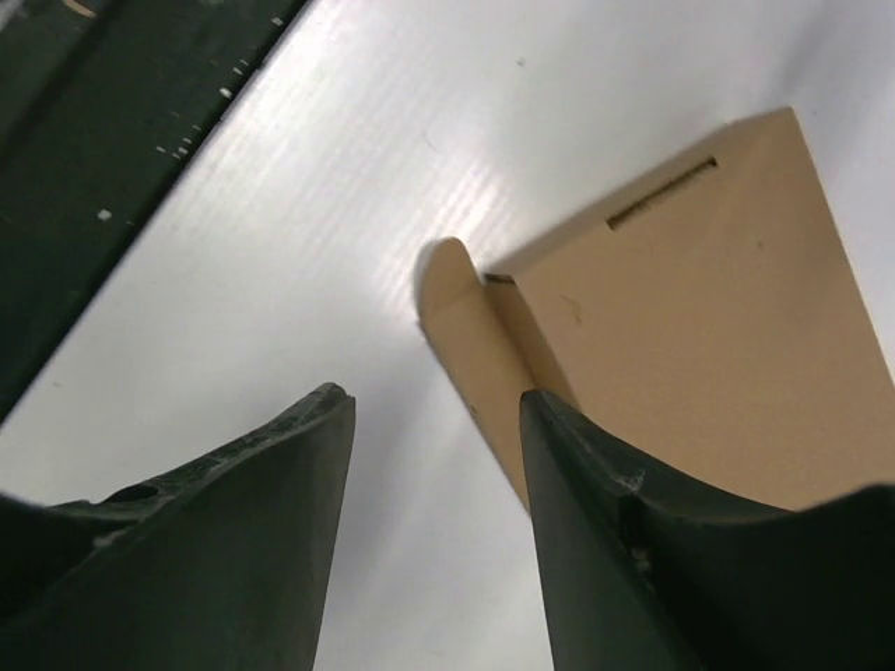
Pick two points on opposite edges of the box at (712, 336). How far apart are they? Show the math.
True size ≈ 16.4 cm
Edges: (477, 422), (856, 285)
Size in pixels = √((856 − 477)² + (422 − 285)²) = 403 px
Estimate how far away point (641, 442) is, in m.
0.20
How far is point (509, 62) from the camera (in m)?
0.21
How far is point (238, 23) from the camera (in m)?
0.18
